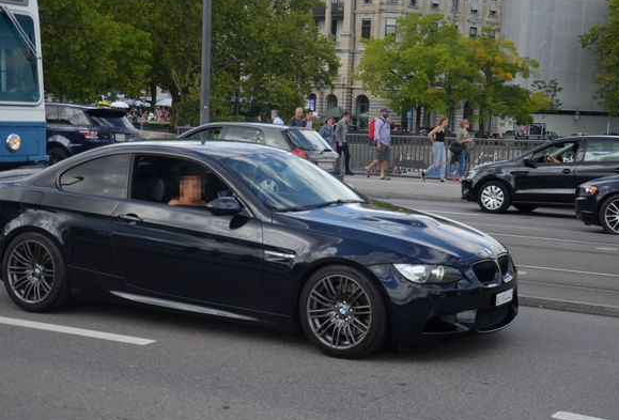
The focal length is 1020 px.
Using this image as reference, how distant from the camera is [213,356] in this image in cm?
706

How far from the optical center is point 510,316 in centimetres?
739

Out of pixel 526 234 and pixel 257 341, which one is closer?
pixel 257 341

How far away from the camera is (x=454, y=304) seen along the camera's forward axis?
6.83 m

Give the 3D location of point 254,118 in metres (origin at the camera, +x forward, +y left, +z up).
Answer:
(62.29, 3.32, 5.59)

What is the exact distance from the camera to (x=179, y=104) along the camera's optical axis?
56.4m

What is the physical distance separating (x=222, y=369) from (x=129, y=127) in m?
19.2

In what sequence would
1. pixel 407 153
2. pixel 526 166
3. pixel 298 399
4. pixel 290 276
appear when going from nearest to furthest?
pixel 298 399
pixel 290 276
pixel 526 166
pixel 407 153

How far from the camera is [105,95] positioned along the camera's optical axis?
1921 inches

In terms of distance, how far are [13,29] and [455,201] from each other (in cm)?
1157

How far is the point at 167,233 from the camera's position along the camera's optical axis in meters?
7.64

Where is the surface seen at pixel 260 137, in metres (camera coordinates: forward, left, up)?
(19.42, 0.93, 1.38)

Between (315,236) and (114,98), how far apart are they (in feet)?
147

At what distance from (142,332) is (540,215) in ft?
44.1

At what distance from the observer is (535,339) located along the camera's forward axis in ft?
25.6

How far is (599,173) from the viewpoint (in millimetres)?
18646

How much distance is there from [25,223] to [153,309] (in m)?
1.37

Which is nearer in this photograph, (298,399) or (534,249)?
(298,399)

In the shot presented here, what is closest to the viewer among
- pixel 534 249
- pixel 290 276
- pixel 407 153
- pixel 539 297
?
pixel 290 276

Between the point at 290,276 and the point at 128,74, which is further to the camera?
the point at 128,74

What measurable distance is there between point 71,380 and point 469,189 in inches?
587

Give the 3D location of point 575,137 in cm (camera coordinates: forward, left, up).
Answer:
(1931, -501, 137)

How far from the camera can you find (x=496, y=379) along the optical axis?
21.6ft
